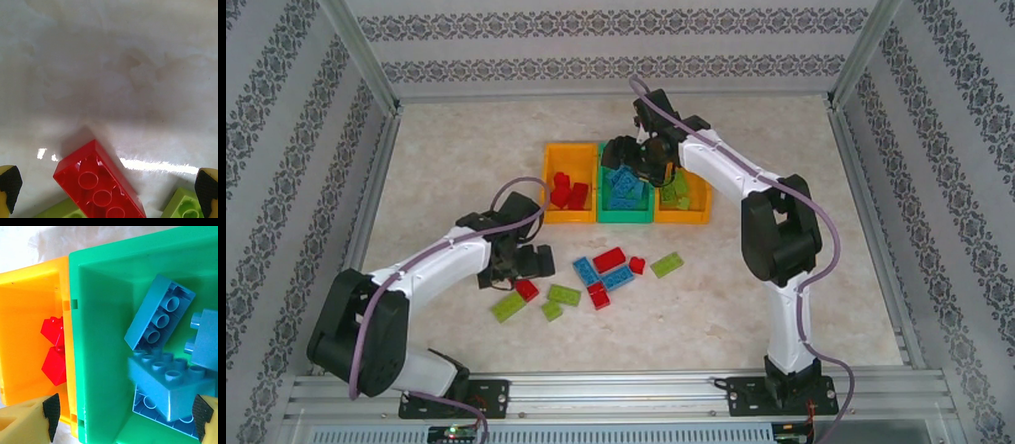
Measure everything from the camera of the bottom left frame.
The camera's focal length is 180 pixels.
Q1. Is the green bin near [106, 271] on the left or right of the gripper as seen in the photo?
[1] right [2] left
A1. 2

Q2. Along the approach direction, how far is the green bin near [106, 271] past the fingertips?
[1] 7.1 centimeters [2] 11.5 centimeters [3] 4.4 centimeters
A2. 1

